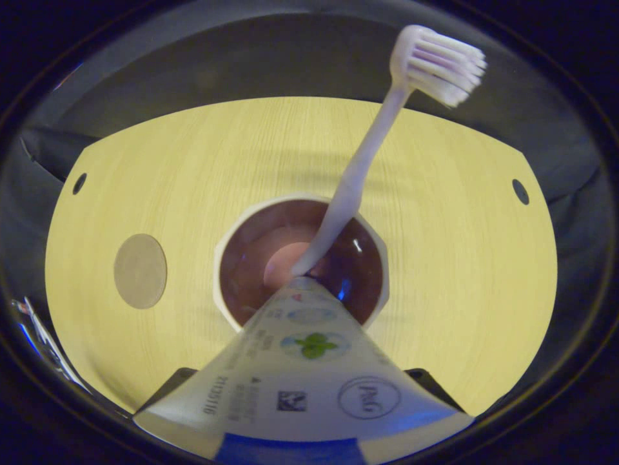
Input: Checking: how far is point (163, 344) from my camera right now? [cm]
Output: 14.6 centimeters or so.
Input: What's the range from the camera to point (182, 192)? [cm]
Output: I'd say 19.6 centimeters.
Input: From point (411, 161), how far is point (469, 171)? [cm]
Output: ~10.5 centimeters
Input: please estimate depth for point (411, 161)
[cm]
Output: 21.7 centimeters, roughly.
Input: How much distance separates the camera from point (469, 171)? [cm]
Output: 21.9 centimeters.
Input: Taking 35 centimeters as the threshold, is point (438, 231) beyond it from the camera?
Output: Nope.
